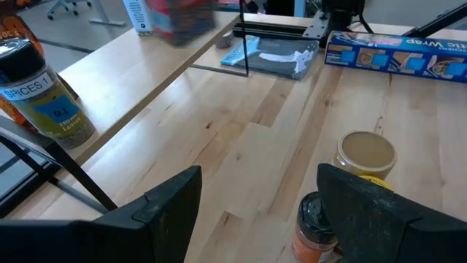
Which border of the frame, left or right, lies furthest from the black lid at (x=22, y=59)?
Right.
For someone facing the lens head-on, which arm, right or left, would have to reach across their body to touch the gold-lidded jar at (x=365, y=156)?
Right.
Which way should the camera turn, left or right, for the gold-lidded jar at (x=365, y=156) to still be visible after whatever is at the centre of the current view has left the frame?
Right.
